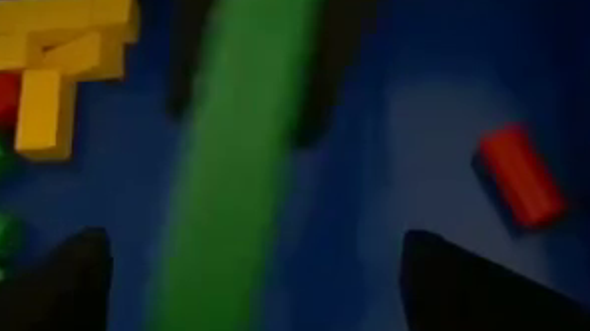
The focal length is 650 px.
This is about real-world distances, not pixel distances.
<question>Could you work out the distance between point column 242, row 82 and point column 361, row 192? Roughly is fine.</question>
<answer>339 millimeters</answer>
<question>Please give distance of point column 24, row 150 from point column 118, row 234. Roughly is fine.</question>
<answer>88 millimeters</answer>
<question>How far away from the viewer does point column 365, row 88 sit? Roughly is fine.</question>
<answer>457 millimeters</answer>
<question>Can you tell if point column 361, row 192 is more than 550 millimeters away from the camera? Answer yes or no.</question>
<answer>no</answer>
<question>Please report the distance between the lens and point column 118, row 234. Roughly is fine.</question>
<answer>436 millimeters</answer>
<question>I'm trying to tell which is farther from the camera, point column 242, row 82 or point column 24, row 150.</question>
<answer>point column 24, row 150</answer>
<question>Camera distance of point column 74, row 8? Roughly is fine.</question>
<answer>454 millimeters</answer>
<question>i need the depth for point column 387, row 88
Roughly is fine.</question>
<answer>456 millimeters</answer>
